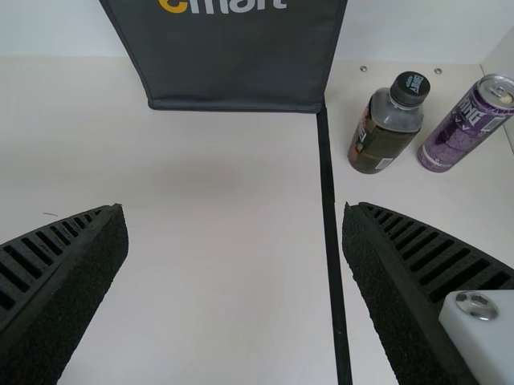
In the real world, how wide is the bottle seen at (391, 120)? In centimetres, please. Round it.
7 centimetres
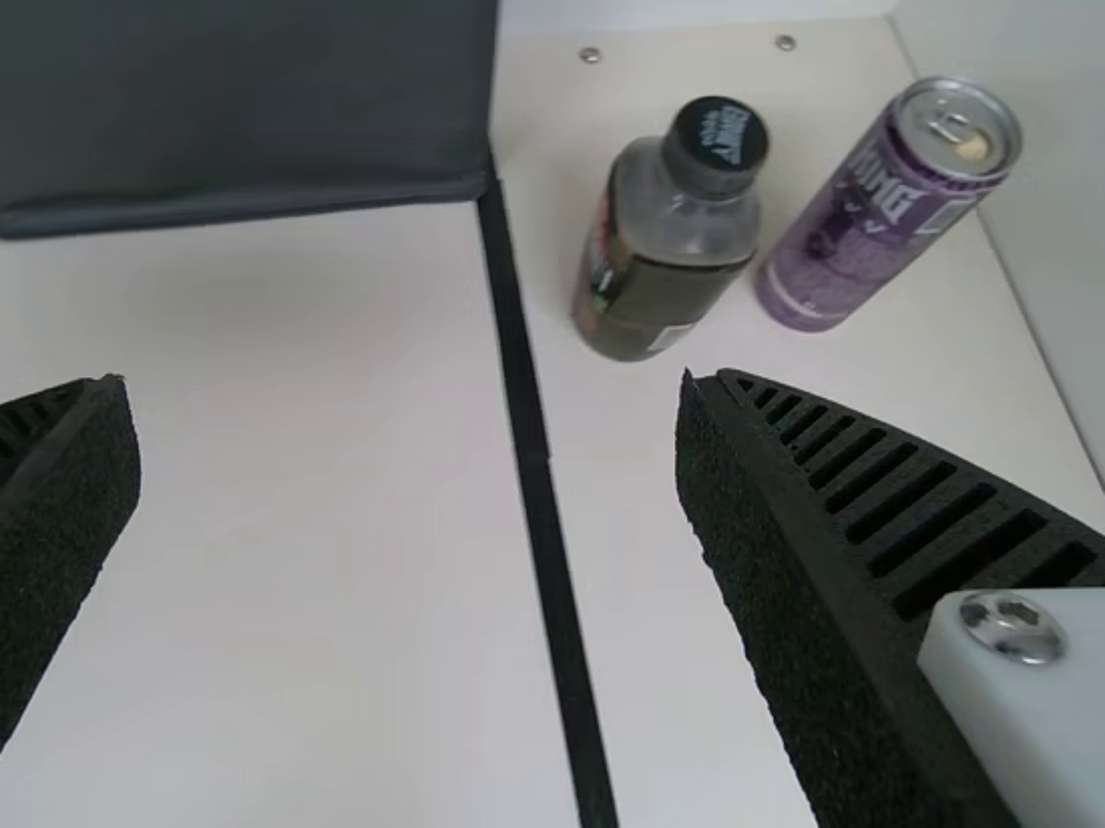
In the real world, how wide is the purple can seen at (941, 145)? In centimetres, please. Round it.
6 centimetres
